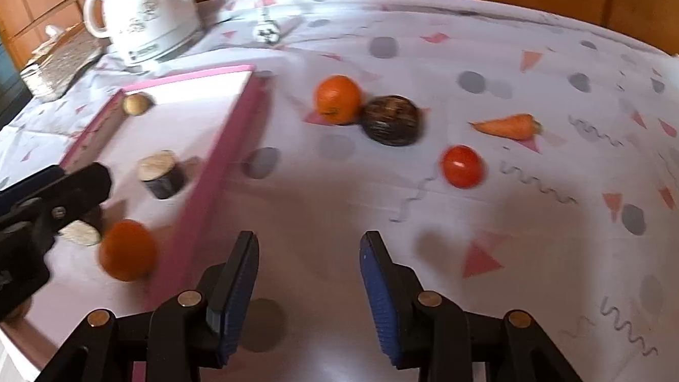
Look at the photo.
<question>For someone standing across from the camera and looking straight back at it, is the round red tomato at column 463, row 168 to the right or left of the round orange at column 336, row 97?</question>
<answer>left</answer>
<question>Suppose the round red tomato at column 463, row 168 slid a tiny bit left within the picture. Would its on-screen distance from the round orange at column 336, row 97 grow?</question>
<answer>no</answer>
